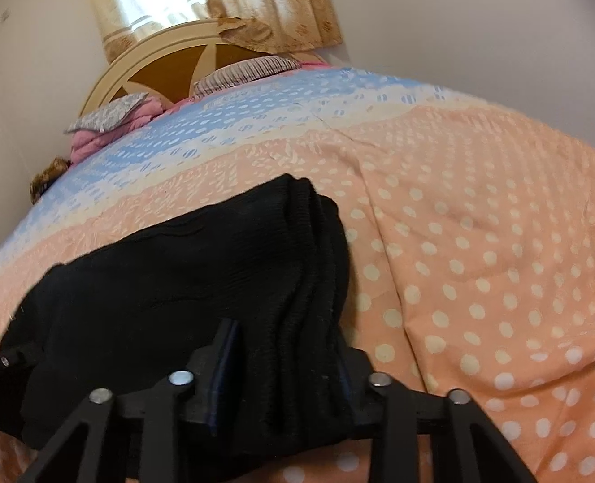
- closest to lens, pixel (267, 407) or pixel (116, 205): pixel (267, 407)
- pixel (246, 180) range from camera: 27.1 cm
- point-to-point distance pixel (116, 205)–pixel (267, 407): 41.7 cm
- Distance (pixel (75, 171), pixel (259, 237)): 133.4 cm
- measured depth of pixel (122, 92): 134.2 cm
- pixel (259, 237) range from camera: 12.6 cm
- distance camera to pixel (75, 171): 94.4 cm
